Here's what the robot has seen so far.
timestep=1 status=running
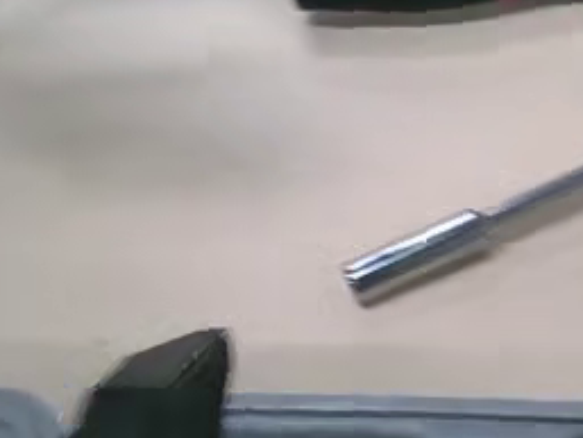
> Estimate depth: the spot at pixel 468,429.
roughly 15.6 cm
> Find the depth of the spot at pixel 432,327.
roughly 18.1 cm
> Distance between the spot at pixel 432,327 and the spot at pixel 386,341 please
roughly 1.0 cm
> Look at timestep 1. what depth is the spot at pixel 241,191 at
roughly 21.7 cm
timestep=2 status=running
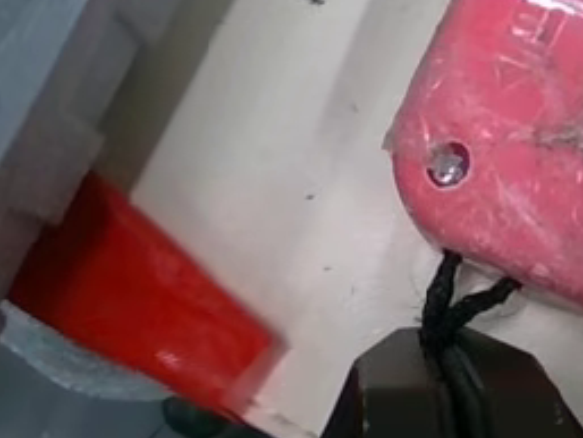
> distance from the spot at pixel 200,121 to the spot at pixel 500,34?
roughly 3.6 cm
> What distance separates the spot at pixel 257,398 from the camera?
roughly 9.9 cm
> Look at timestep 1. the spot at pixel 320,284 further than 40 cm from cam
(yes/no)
no
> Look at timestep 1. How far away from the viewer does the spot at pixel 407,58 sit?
roughly 23.3 cm
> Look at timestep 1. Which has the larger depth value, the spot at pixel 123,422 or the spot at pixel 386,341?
the spot at pixel 386,341
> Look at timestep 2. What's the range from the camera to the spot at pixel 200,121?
roughly 10.5 cm
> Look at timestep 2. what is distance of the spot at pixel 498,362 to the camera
roughly 9.0 cm
